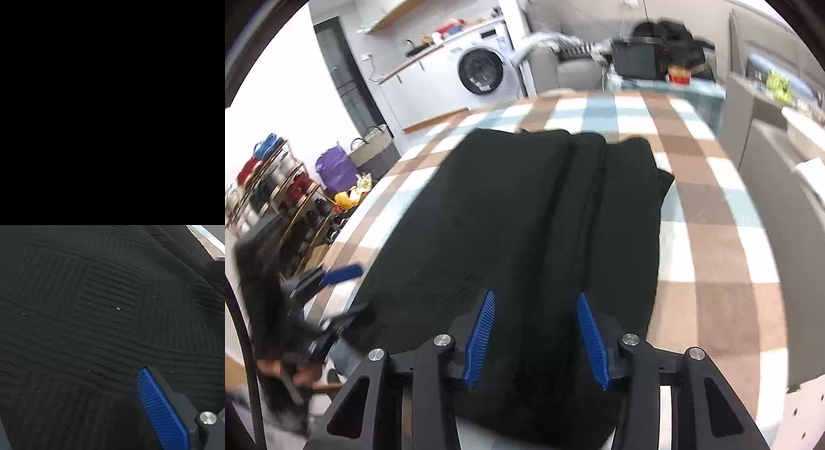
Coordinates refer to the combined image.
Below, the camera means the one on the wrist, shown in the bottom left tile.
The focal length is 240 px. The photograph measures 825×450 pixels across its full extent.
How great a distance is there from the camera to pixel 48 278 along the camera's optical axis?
20.8 centimetres

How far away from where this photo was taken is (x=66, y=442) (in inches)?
5.45

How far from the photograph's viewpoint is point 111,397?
168 mm

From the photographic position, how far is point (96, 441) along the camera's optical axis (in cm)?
14.6

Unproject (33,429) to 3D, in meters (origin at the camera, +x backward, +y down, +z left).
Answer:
(-0.136, 0.057, 0.045)

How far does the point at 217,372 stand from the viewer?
215 mm

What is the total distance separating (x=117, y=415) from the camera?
0.16 meters

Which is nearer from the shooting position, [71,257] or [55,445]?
[55,445]

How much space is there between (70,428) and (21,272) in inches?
5.48

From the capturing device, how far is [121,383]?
177mm

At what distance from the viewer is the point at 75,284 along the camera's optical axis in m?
0.21

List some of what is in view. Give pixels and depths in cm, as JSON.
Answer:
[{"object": "black ribbed knit garment", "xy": [79, 304], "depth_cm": 20.4}]

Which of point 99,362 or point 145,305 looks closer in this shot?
point 99,362

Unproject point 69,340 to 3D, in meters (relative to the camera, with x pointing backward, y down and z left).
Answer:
(-0.181, 0.003, 0.032)

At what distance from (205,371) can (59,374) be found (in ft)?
0.43

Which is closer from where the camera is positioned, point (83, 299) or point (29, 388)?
point (29, 388)

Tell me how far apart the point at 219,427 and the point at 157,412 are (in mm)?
32

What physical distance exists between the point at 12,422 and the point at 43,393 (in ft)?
0.09
